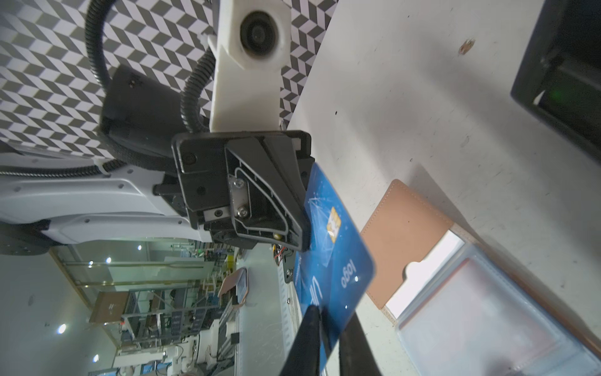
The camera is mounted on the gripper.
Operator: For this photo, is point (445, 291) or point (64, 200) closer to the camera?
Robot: Point (445, 291)
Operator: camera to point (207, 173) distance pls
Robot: 14.1 cm
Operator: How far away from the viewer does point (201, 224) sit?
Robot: 16.2 cm
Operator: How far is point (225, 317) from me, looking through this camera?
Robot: 72.7 cm
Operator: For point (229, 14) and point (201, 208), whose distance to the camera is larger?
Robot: Point (201, 208)
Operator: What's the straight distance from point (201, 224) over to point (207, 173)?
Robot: 4.4 cm
